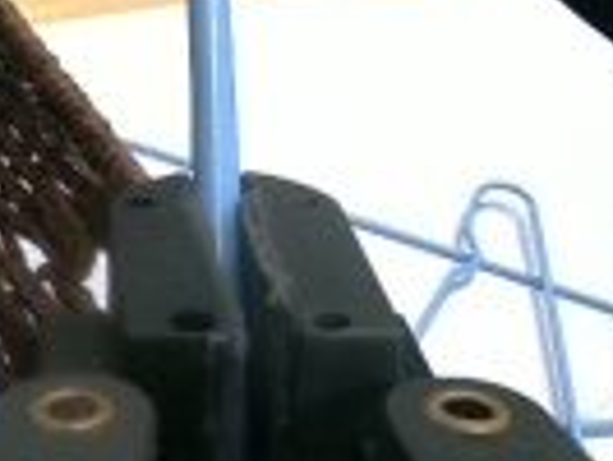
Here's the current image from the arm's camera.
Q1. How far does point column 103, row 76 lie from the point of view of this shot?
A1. It's 48.3 centimetres away.

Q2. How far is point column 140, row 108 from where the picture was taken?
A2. 47.6 centimetres or so.

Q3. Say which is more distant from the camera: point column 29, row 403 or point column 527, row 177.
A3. Point column 527, row 177, by depth.

